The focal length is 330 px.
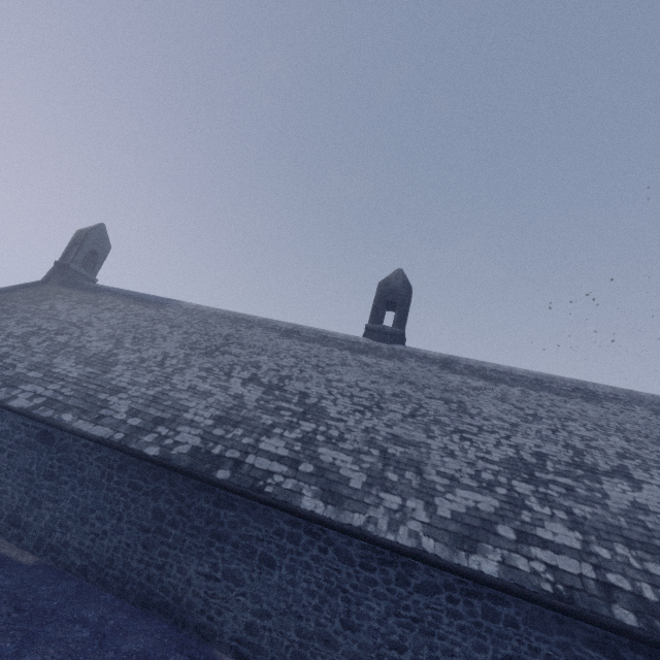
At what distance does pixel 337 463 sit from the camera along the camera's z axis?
825 centimetres

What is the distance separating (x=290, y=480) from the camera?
7.69 meters

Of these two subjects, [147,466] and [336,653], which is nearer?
[336,653]

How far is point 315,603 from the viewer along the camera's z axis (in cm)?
651

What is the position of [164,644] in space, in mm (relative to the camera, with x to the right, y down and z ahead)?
(-3164, 6003, 6309)

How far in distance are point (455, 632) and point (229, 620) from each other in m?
4.38

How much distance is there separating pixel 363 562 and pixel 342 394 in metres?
5.20

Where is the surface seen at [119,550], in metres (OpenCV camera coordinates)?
(-4.85, 5.06, 7.58)

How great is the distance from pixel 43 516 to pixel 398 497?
8745 mm

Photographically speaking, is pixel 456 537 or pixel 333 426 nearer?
pixel 456 537

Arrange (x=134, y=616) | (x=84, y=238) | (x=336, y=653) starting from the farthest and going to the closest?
1. (x=84, y=238)
2. (x=134, y=616)
3. (x=336, y=653)

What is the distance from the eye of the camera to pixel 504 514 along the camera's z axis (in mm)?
7230

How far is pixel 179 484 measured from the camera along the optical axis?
7.86 m

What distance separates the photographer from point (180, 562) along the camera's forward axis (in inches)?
285

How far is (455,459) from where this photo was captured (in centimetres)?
872

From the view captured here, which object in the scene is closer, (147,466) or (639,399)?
(147,466)

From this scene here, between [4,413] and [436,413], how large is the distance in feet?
42.4

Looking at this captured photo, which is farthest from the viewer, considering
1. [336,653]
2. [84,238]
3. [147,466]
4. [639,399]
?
[84,238]

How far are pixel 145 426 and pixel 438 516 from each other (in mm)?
7717

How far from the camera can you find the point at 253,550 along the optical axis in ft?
23.2

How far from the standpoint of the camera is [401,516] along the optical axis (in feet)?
23.1

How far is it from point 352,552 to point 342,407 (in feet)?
14.0

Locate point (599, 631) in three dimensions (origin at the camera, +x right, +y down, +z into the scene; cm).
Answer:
(460, 514, 562)
